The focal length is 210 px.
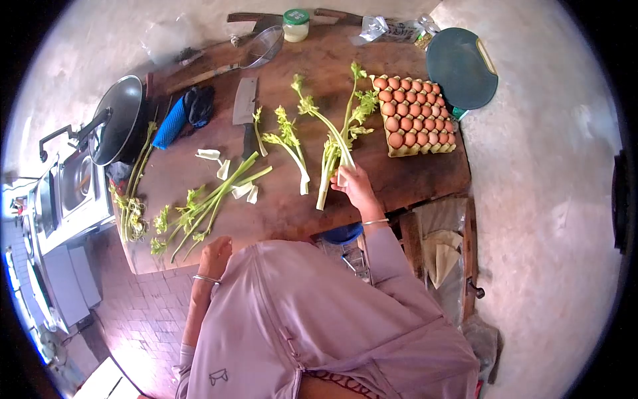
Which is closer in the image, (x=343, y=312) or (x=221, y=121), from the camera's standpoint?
(x=343, y=312)

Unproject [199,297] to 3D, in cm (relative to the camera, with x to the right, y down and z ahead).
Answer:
(-21.7, 17.7, 30.4)

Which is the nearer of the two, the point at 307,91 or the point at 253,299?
the point at 253,299

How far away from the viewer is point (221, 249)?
396 millimetres

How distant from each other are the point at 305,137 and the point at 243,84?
271 mm

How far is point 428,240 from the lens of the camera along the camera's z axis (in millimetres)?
664

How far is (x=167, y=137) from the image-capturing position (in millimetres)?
477

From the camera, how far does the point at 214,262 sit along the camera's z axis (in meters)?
0.363

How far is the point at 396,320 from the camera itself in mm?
198

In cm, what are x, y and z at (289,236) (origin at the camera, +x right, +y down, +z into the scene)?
(-7.7, 9.7, 57.6)

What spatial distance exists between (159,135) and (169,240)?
327mm

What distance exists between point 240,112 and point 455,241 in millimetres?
921

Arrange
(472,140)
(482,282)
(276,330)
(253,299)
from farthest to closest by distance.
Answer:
(482,282) > (472,140) > (253,299) > (276,330)

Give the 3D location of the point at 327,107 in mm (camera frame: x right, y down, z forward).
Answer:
(34, -289, 576)

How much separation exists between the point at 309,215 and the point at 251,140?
0.273 meters

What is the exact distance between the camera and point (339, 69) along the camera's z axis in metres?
0.583

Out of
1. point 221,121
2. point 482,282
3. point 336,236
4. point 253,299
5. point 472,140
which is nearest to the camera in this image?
point 253,299

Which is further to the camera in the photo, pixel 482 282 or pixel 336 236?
pixel 336 236

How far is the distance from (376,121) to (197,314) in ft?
2.261

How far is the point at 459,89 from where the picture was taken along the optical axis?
56.2 centimetres

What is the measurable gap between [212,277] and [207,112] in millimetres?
460

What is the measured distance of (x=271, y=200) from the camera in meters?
0.571

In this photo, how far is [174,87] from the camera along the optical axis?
48.8cm
